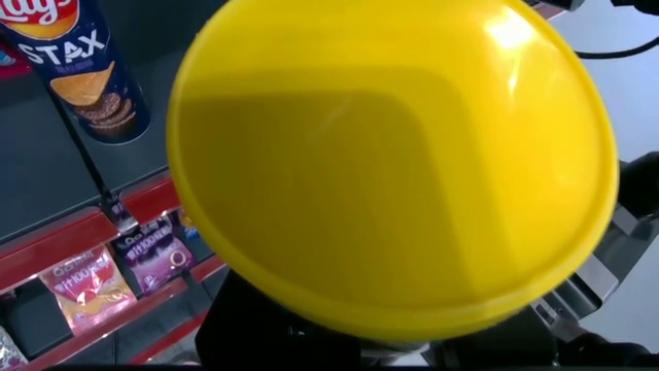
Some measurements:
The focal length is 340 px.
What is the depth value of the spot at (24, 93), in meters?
0.350 m.
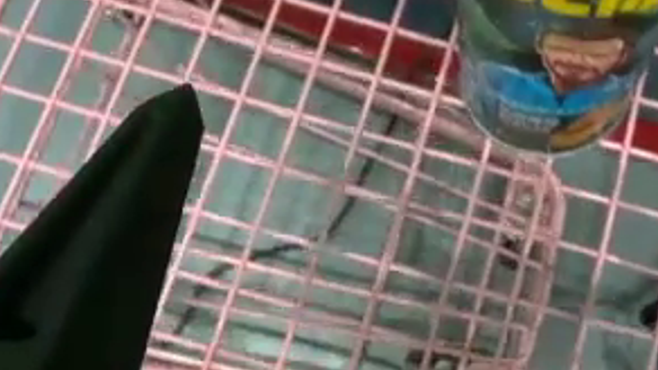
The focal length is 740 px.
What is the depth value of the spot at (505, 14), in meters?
0.178 m.
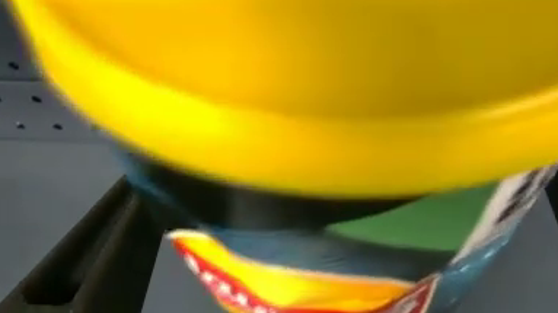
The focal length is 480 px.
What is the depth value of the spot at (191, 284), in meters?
0.258 m.
